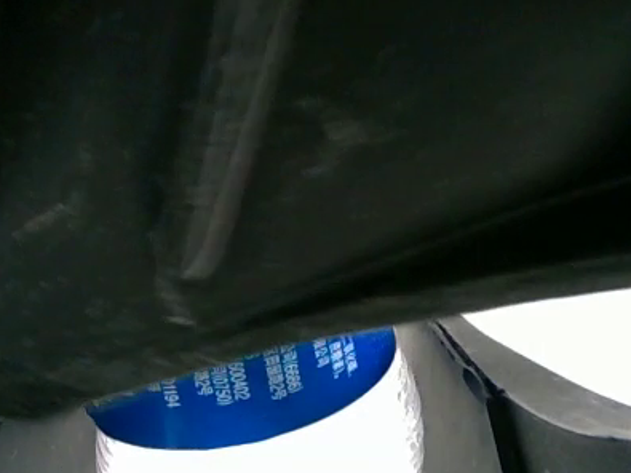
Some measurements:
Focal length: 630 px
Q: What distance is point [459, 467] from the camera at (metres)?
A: 0.094
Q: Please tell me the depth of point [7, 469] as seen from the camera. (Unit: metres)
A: 0.080
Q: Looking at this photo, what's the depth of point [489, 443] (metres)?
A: 0.079
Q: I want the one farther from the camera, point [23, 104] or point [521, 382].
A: point [521, 382]
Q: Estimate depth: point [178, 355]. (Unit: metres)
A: 0.062
